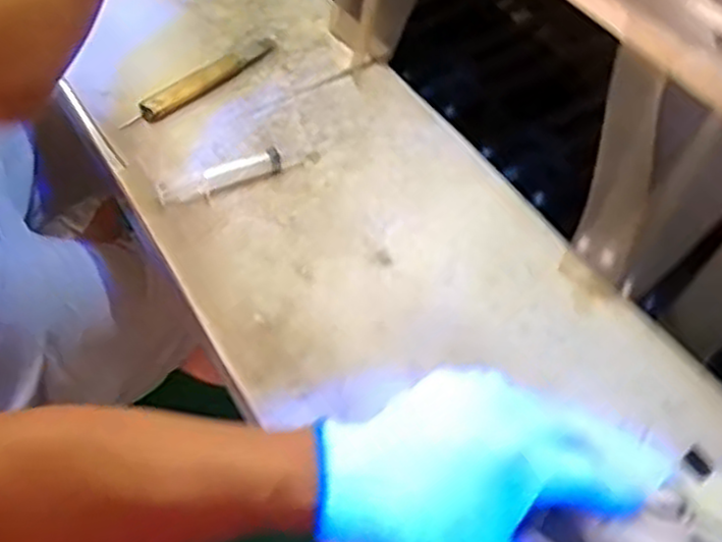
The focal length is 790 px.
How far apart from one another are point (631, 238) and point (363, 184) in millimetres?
235

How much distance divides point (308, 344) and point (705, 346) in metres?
0.30

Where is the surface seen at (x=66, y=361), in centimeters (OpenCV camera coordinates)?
(-31.5, 9.6, 82.6)

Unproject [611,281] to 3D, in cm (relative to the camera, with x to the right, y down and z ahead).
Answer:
(20.6, 0.8, 67.4)

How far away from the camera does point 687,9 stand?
49.5 cm

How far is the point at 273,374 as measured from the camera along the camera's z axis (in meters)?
0.60

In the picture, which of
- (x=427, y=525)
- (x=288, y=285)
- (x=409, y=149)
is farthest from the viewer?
(x=409, y=149)

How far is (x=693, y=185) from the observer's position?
561 mm

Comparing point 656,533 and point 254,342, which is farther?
point 254,342

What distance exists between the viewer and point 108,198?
1.16m

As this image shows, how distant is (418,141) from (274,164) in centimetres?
14.1

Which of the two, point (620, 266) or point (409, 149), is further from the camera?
point (409, 149)

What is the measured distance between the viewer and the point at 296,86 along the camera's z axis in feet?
2.64

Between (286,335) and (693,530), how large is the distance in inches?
12.03

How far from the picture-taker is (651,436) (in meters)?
0.58

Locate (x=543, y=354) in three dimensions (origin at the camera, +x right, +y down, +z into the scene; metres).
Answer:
(0.138, 0.062, 0.620)

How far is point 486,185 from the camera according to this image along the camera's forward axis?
2.361ft

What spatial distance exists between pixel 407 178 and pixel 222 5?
13.52 inches

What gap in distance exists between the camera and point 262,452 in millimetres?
439

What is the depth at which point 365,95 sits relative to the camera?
0.80 metres

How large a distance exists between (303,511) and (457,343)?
0.24 meters

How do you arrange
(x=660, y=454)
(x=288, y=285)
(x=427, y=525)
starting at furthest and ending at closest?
(x=288, y=285)
(x=660, y=454)
(x=427, y=525)

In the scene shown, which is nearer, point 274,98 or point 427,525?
point 427,525
